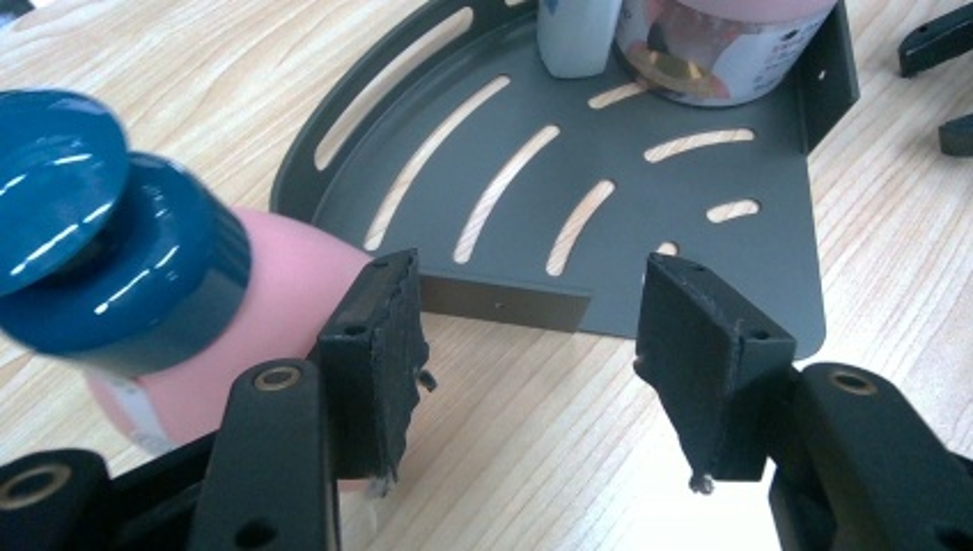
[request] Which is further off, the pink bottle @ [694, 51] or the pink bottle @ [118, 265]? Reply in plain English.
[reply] Farther: the pink bottle @ [694, 51]
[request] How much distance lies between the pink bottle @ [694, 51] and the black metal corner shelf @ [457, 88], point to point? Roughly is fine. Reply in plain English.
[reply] They're about 0.11 meters apart.
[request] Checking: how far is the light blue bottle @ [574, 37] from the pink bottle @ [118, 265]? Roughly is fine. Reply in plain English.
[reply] approx 0.21 meters
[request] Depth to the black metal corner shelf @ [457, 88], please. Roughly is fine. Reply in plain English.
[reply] About 0.26 meters.
